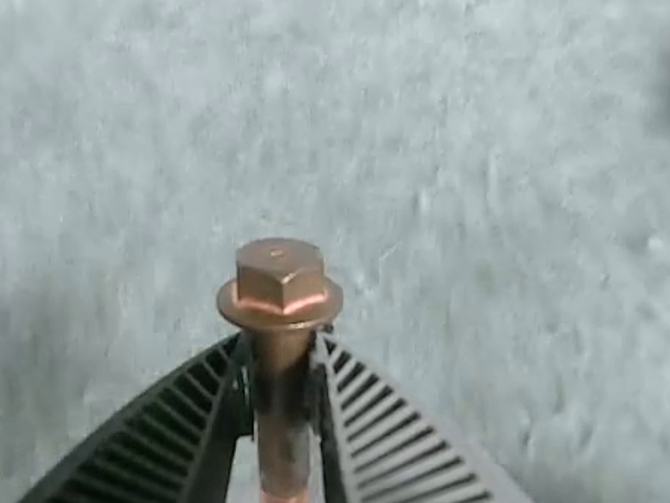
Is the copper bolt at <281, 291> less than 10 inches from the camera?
yes
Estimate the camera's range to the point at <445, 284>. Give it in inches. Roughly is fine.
10 inches or so.
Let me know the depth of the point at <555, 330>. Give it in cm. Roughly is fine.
Estimated at 26 centimetres.
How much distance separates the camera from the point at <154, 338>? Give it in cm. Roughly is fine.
It's about 26 centimetres away.
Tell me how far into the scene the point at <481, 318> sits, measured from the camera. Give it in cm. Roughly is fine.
26 centimetres or so.
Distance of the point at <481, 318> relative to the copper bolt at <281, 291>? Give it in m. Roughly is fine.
Roughly 0.16 metres in a straight line.
